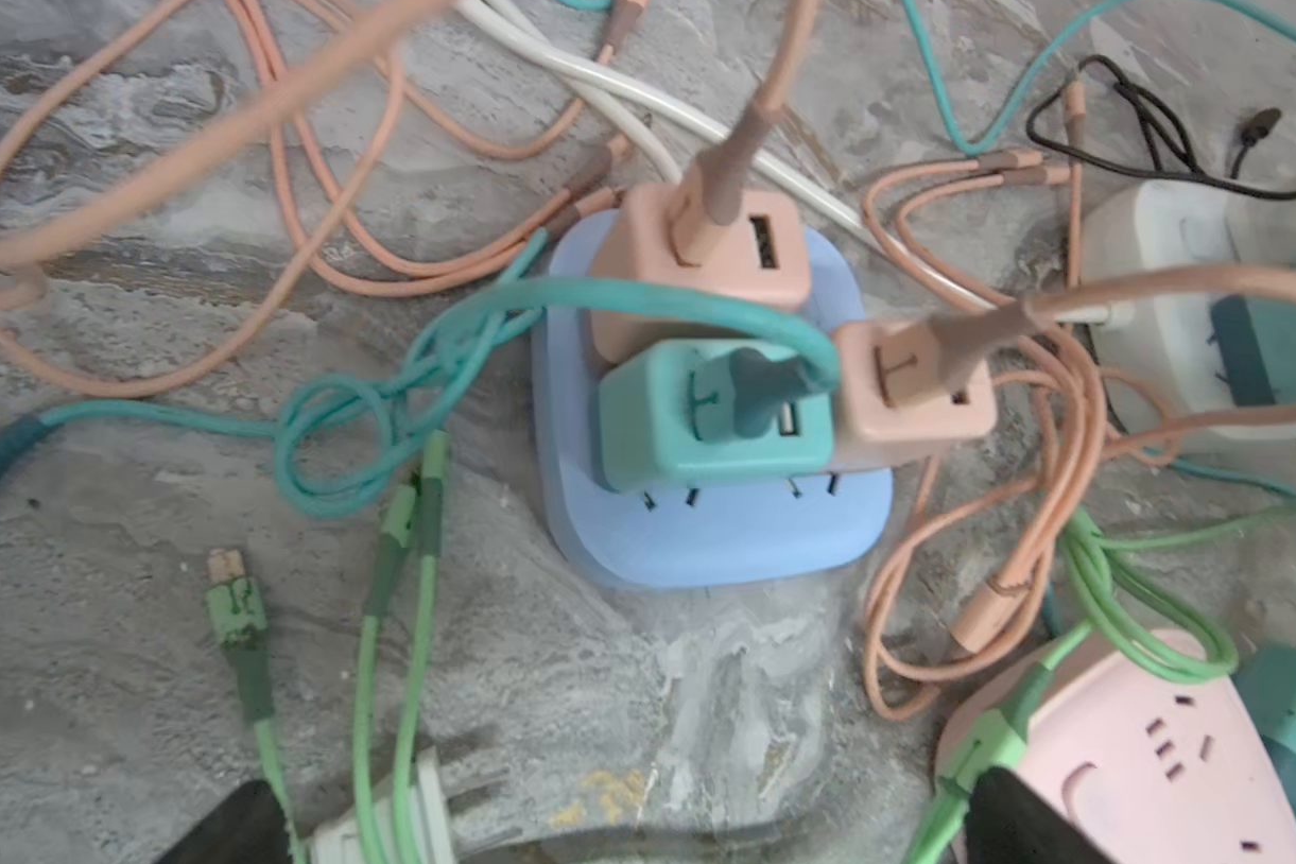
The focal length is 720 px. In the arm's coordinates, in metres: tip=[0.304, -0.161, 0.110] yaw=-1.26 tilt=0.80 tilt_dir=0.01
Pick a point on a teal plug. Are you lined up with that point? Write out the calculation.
Teal plug: at (700, 422)
Spot straight below the gripper: (508, 723)
Error right in the picture ~ 0.022 m
Error up in the picture ~ 0.056 m
Picture right, in the arm's axes = (cos(yaw), sin(yaw)) = (cos(-1.26), sin(-1.26)) = (0.306, -0.952)
Picture up, in the arm's axes = (-sin(yaw), cos(yaw)) = (0.952, 0.306)
Move = error right * picture right + error up * picture up = 0.022 * (0.306, -0.952) + 0.056 * (0.952, 0.306) = (0.060, -0.004) m
New position = tip + move = (0.304, -0.161) + (0.060, -0.004) = (0.364, -0.165) m
Distance to move = sqrt(0.060**2 + (-0.004)**2) = 0.060 m
Lined up (within 0.02 m)? 0.060 >= 0.02, so no
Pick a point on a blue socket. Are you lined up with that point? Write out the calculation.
Blue socket: at (719, 520)
Spot straight below the gripper: (508, 723)
Error right in the picture ~ 0.048 m
Error up in the picture ~ 0.047 m
Picture right, in the arm's axes = (cos(yaw), sin(yaw)) = (cos(-1.26), sin(-1.26)) = (0.306, -0.952)
Picture up, in the arm's axes = (-sin(yaw), cos(yaw)) = (0.952, 0.306)
Move = error right * picture right + error up * picture up = 0.048 * (0.306, -0.952) + 0.047 * (0.952, 0.306) = (0.059, -0.031) m
New position = tip + move = (0.304, -0.161) + (0.059, -0.031) = (0.363, -0.192) m
Distance to move = sqrt(0.059**2 + (-0.031)**2) = 0.067 m
Lined up (within 0.02 m)? 0.067 >= 0.02, so no
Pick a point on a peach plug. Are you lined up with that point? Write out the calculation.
Peach plug: at (700, 266)
Spot straight below the gripper: (508, 723)
Error right in the picture ~ 0.024 m
Error up in the picture ~ 0.087 m
Picture right, in the arm's axes = (cos(yaw), sin(yaw)) = (cos(-1.26), sin(-1.26)) = (0.306, -0.952)
Picture up, in the arm's axes = (-sin(yaw), cos(yaw)) = (0.952, 0.306)
Move = error right * picture right + error up * picture up = 0.024 * (0.306, -0.952) + 0.087 * (0.952, 0.306) = (0.090, 0.004) m
New position = tip + move = (0.304, -0.161) + (0.090, 0.004) = (0.394, -0.157) m
Distance to move = sqrt(0.090**2 + 0.004**2) = 0.090 m
Lined up (within 0.02 m)? 0.090 >= 0.02, so no
